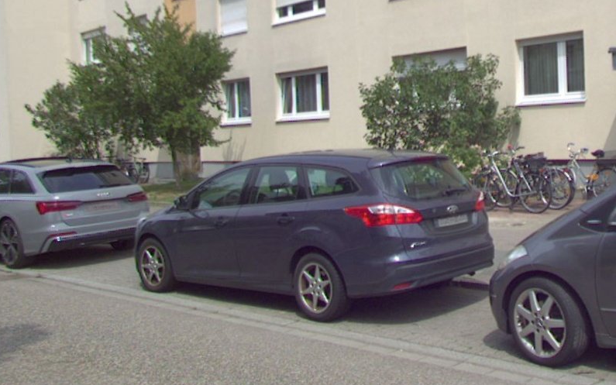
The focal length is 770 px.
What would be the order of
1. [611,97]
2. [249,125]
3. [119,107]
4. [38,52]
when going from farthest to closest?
[38,52]
[249,125]
[119,107]
[611,97]

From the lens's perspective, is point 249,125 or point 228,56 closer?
point 228,56

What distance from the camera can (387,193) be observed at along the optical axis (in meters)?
6.50

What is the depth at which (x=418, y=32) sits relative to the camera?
59.1 feet

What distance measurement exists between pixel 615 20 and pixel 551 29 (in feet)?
4.83

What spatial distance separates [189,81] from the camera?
2074 cm

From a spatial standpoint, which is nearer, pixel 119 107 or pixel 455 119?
pixel 455 119

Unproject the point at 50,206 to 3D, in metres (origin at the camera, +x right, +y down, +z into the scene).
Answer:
(-3.41, 0.17, 11.08)

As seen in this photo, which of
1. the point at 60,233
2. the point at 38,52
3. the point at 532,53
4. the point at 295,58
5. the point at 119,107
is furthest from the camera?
the point at 38,52

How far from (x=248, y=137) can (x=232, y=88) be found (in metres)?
2.38

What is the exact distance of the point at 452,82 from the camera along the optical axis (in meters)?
15.2

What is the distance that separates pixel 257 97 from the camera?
2354 centimetres

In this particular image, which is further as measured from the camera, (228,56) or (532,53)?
(228,56)

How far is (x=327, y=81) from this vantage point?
21.8m

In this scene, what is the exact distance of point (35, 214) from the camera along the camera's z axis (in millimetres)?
11110

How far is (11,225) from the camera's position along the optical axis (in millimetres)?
11358

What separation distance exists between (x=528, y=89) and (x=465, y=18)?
213cm

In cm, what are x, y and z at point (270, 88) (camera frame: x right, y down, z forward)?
(-104, -298, 2298)

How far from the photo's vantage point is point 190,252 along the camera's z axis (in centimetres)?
828

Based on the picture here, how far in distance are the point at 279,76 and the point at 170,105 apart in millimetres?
3572

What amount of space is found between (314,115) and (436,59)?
489 cm

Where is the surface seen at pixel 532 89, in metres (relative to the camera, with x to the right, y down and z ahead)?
(4.87, -2.17, 16.17)

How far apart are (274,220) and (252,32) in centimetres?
1706
